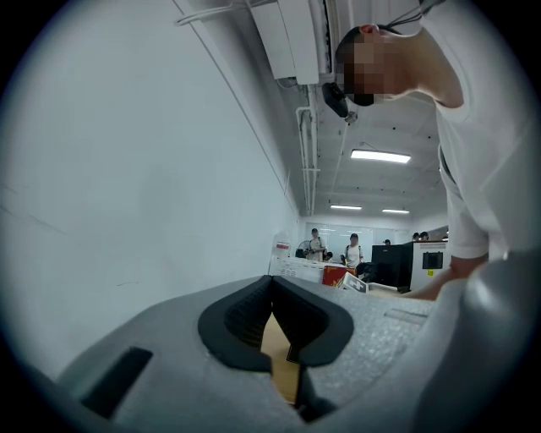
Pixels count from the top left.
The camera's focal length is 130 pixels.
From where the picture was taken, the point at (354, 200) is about 5.03 meters away.
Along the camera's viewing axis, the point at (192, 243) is 0.64 meters out.
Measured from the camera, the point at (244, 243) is 1.21 meters away.
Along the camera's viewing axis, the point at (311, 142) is 1.90 meters out.
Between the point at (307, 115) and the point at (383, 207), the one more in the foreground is the point at (307, 115).
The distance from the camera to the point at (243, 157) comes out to 1.04 meters.
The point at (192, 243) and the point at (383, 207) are 6.98 meters apart.
